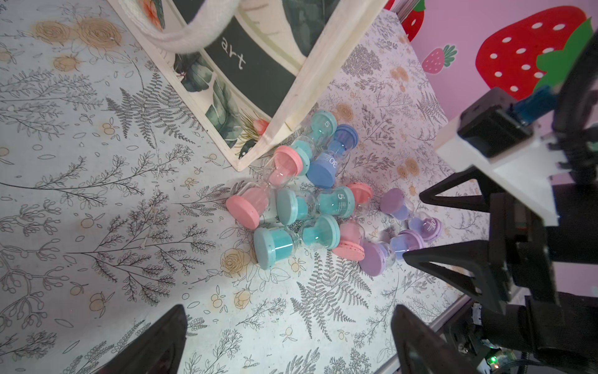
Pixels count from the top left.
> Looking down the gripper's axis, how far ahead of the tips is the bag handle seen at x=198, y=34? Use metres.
about 0.103 m
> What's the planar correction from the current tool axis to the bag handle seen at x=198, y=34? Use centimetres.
left: 6.1 cm, up: 11.3 cm
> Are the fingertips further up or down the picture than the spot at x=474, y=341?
up
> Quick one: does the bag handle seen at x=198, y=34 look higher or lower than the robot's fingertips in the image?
higher
